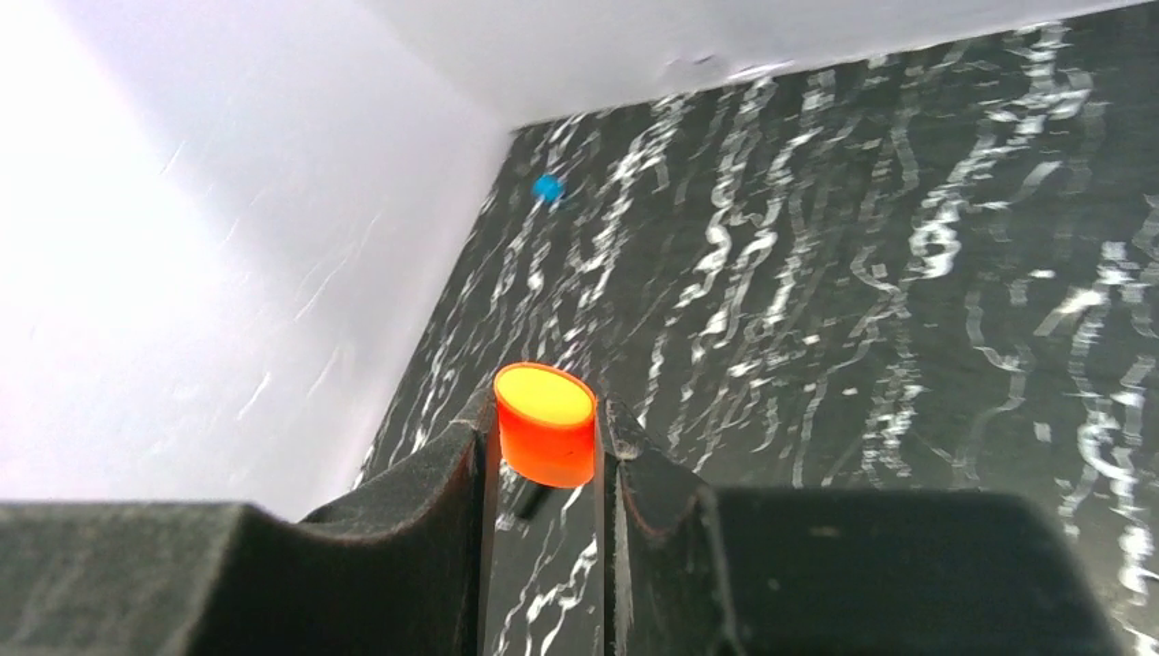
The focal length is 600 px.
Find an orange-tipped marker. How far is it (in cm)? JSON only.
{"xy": [544, 397], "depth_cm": 13.8}
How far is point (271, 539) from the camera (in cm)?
4.0
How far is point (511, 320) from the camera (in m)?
0.654
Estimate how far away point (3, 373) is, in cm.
52.7
